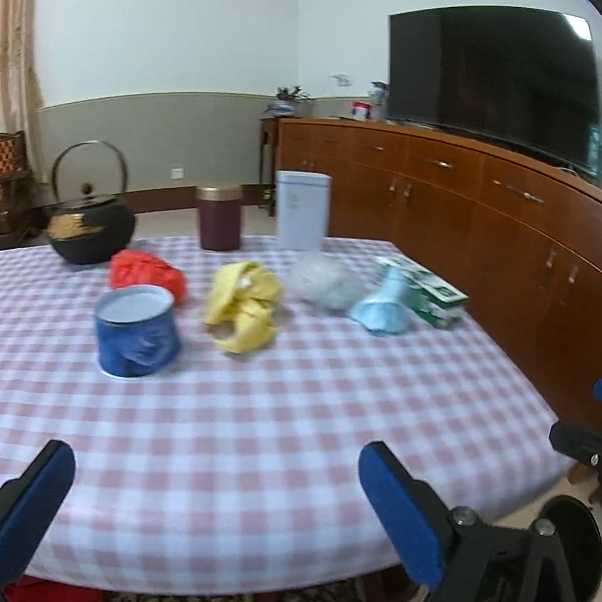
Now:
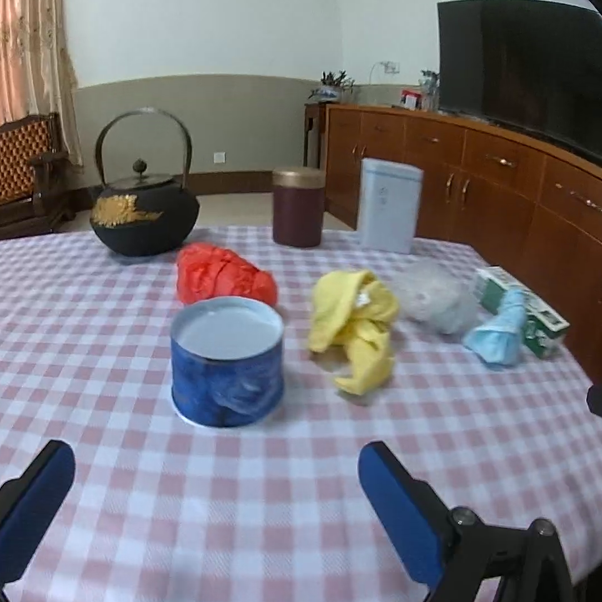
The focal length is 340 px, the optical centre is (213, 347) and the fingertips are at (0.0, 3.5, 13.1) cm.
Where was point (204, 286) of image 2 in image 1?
[127, 281]
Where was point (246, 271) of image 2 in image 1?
[161, 268]
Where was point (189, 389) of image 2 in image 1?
[106, 349]
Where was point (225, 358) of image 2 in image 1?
[124, 321]
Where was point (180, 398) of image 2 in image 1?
[101, 357]
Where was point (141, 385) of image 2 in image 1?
[77, 353]
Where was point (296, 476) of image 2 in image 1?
[180, 408]
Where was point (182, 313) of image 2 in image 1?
[103, 298]
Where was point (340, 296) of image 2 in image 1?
[226, 281]
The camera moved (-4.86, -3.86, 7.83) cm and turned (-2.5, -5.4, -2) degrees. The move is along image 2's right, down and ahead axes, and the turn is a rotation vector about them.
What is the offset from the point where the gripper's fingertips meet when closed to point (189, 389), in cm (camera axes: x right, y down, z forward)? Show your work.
In image 1: (106, 349)
Lens distortion: small
With the camera's turn undone = (106, 349) rotated by (2.5, 5.4, 2) degrees = (140, 331)
Disparity in y = 331 − 389 = -58 px
Pixels from centre = 331 − 347 = -16 px
Depth = (focal length × move down − pixels from centre × move ahead) ÷ disparity = (340 × (-3.86) − (-16) × 7.83) ÷ (-58) = (-1312.4 − (-125.28)) ÷ (-58) = -1187.12 ÷ (-58) = 20.5 cm
Right of the camera = (x − centre x) × depth ÷ focal length = (189 − 213) × 20.5 ÷ 340 = -1.4 cm
Down from the camera = (y − centre y) × depth ÷ focal length = (389 − 347) × 20.5 ÷ 340 = 2.5 cm
From the fingertips = (right, down, depth) − fingertips = (-1.4, 2.5, 20.5) − (0.0, 3.5, 13.1) = (-1.4, -1.0, 7.4) cm
Between the fingers? no
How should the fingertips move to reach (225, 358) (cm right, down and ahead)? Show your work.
In image 1: (124, 321)
Lens distortion: small
With the camera's turn undone = (124, 321) rotated by (2.5, 5.4, 2) degrees = (158, 304)
Disparity in x = 158 − 225 = -67 px
Pixels from centre = 158 − 213 = -55 px
Depth = (focal length × move right − pixels from centre × move ahead) ÷ disparity = (340 × (-4.86) − (-55) × 7.83) ÷ (-67) = (-1652.4 − (-430.65)) ÷ (-67) = -1221.75 ÷ (-67) = 18.2 cm
Right of the camera = (x − centre x) × depth ÷ focal length = (225 − 213) × 18.2 ÷ 340 = 0.6 cm
Down from the camera = (y − centre y) × depth ÷ focal length = (358 − 347) × 18.2 ÷ 340 = 0.6 cm
From the fingertips = (right, down, depth) − fingertips = (0.6, 0.6, 18.2) − (0.0, 3.5, 13.1) = (0.6, -2.9, 5.1) cm
Between the fingers? no
